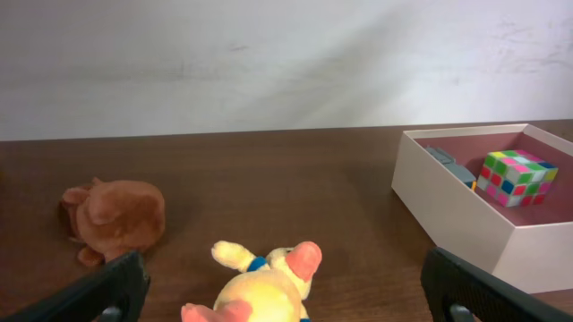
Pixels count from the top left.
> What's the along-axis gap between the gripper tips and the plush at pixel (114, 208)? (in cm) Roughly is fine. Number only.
17
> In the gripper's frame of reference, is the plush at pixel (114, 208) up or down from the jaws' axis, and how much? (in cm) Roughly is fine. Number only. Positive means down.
10
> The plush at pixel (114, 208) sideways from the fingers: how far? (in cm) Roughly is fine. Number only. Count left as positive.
17
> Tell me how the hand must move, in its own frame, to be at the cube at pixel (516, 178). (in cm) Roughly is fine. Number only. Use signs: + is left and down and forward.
[-29, 11, 25]
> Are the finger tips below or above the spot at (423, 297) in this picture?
above
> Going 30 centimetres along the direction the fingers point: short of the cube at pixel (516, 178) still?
no
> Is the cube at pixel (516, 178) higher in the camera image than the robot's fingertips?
yes
